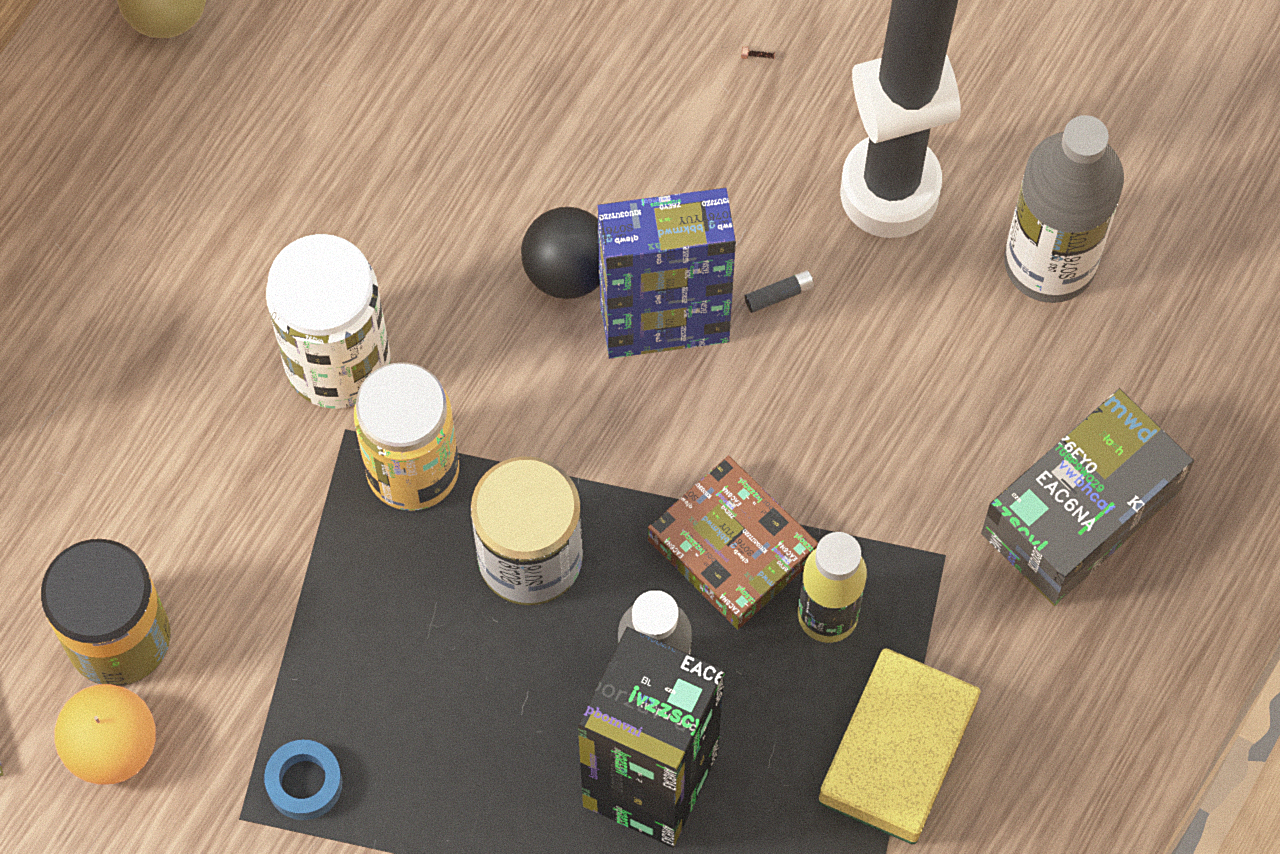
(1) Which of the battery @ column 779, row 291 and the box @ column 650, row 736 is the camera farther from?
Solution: the battery
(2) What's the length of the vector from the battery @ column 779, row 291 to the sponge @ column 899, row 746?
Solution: 1.2 ft
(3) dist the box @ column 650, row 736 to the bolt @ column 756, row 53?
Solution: 2.0 ft
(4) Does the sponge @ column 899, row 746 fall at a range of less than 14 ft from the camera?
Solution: yes
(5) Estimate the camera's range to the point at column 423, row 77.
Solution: 8.3 ft
